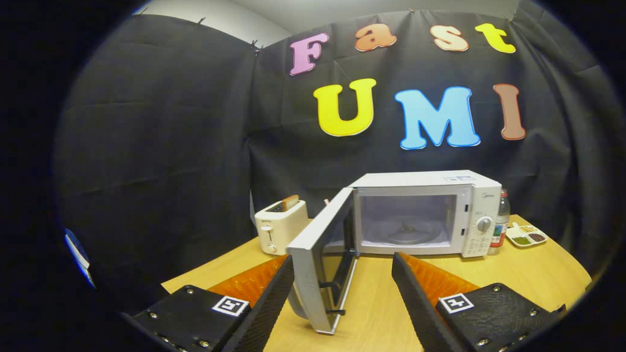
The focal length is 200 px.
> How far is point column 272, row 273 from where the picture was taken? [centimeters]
It's roughly 11.5 cm from the lens.
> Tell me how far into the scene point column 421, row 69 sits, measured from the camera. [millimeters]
Looks like 666 mm.
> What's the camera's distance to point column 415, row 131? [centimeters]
Approximately 72.8 cm.
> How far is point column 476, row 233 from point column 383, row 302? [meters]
They're about 0.291 m apart.
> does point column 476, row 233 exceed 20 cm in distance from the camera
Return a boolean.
True
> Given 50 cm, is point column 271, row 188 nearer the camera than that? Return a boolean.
False
